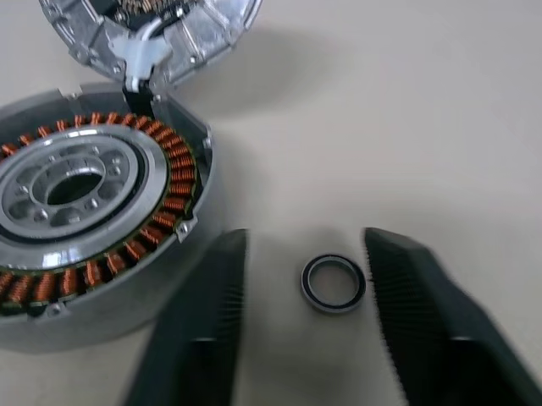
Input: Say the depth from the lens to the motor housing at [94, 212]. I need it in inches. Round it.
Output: 4 in
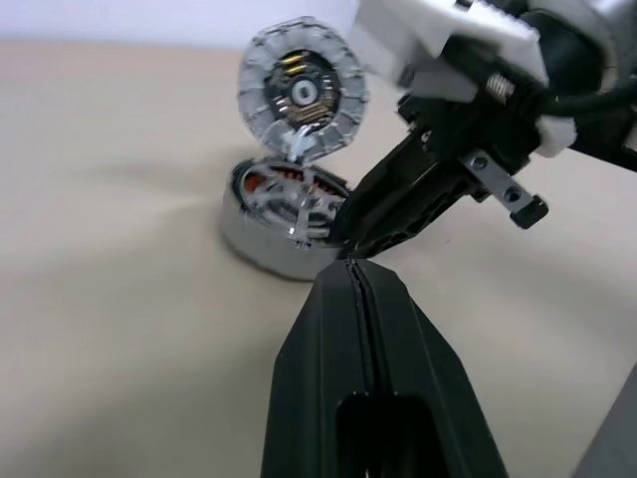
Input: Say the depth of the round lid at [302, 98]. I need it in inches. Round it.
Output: 10 in
